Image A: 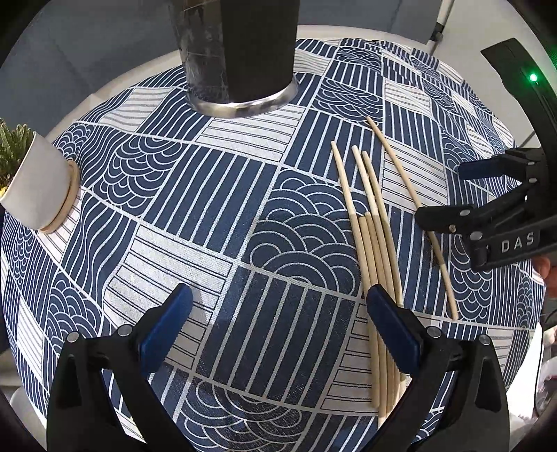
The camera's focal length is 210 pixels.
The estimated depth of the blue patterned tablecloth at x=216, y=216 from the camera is 130mm.
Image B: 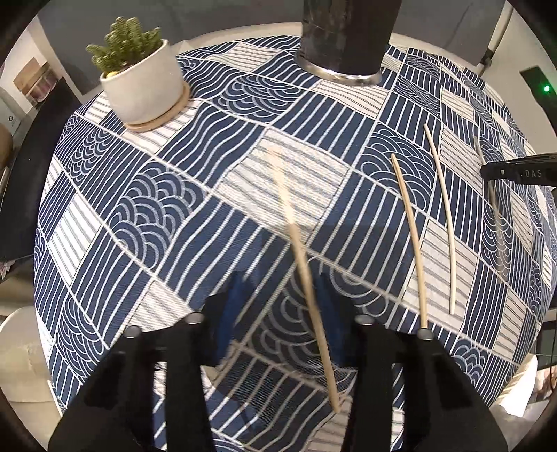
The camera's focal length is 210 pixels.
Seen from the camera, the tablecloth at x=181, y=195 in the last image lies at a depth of 144mm.
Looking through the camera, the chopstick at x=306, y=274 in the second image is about 127mm away.
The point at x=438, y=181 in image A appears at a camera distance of 153mm.
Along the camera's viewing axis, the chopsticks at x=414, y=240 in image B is 133mm out.
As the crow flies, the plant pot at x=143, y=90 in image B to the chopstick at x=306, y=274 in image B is 194mm.
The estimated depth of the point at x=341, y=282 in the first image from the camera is 119mm.
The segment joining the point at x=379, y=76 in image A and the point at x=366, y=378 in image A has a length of 330mm.
